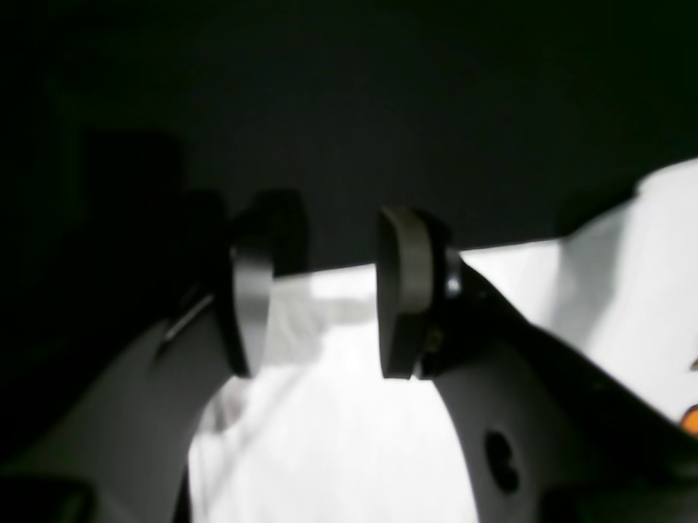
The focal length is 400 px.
- Guess how far the surface at (372,120) is from the lens. Tell me briefly.
- Estimated at 7.6in.
- Straight-line distance, the surface at (280,27) to the surface at (597,70)? Tell me briefly.
- roughly 6.6in
- I want to know how far the surface at (419,470) is from the camera. Tell me briefly.
- The surface at (419,470) sits about 7.3in away.
- If I drew a straight line from the surface at (372,120) to the surface at (443,195), how long would it be? Tell me briefly.
- My estimate is 2.0in.
